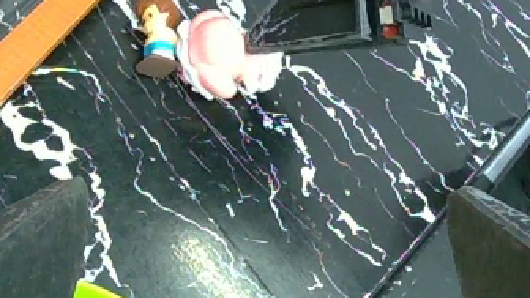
State the lateral offset of the brown-haired figurine at (158, 13) with respect to the gripper tips.
a: 0.070 metres to the left
b: 0.070 metres to the right
a
